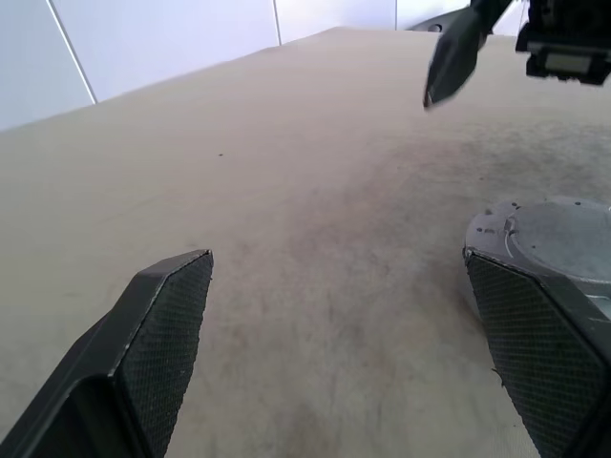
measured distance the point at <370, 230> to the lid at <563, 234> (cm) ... 10.6
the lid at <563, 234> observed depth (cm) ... 16.2
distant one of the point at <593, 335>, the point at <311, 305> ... point at <311, 305>
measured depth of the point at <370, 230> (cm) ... 24.1
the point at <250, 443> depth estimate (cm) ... 14.5
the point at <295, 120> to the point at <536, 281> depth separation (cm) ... 33.7
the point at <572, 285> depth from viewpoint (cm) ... 7.4
